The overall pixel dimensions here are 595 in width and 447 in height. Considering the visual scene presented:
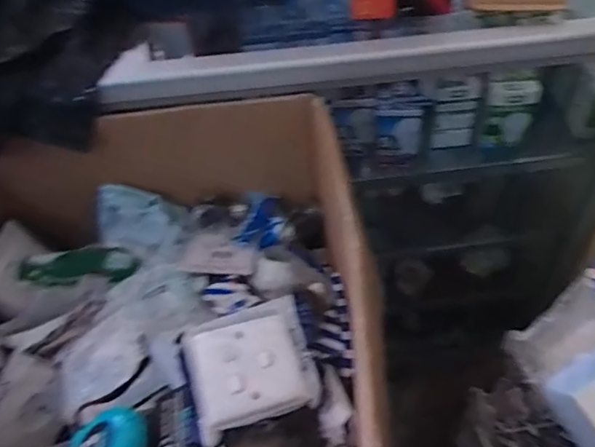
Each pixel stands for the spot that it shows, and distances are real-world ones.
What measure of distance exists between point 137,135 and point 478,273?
2.816 feet

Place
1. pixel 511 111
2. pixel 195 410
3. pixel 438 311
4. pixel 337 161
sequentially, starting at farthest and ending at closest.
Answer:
pixel 438 311, pixel 511 111, pixel 337 161, pixel 195 410

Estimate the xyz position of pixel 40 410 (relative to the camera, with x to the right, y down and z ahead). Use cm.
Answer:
(-28.0, 20.5, 61.9)

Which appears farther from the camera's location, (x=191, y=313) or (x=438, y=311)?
(x=438, y=311)

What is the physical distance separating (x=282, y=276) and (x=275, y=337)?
0.125m

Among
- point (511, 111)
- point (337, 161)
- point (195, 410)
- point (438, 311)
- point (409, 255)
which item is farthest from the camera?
point (438, 311)

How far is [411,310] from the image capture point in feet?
4.267

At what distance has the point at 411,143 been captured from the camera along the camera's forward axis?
0.762 m

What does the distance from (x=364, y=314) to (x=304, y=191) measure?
13.12 inches

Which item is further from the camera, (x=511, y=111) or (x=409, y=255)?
(x=409, y=255)

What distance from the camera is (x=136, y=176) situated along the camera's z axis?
730 millimetres

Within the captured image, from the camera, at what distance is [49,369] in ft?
1.991

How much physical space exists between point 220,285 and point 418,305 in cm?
77.5

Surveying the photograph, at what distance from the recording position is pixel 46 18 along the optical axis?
25.05 inches

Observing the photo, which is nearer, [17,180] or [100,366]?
[100,366]

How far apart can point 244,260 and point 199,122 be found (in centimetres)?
18.4

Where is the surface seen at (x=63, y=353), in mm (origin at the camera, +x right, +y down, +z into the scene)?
(-258, 144, 621)

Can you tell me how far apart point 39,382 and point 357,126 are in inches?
20.21

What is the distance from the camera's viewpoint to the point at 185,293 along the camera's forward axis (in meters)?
0.626

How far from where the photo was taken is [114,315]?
0.623m

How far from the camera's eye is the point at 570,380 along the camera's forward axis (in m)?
0.422

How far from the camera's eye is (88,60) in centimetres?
59.5

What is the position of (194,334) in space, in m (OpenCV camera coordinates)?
(-0.094, 0.103, 0.507)
